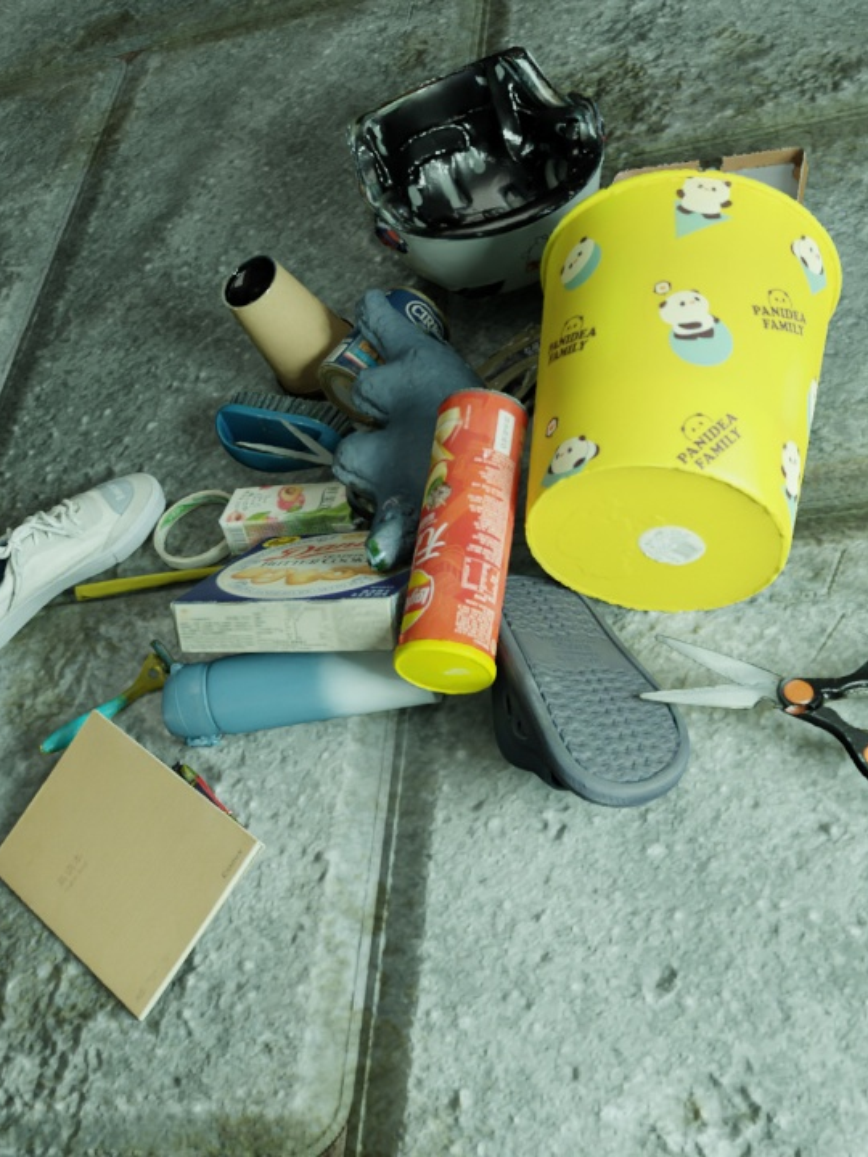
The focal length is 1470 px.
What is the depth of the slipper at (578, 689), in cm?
103.6
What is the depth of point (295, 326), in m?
1.33
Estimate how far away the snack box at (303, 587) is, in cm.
114.6
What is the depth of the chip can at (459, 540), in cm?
105.6
